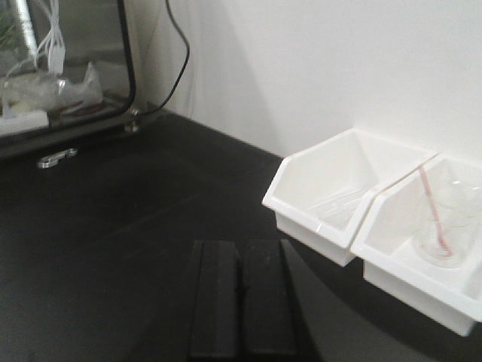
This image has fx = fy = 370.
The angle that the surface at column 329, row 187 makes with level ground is 84 degrees.
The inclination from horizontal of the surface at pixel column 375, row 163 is 85 degrees.
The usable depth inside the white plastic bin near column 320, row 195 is 4.3 in.
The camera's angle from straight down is 61 degrees.
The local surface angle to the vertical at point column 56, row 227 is 90 degrees.
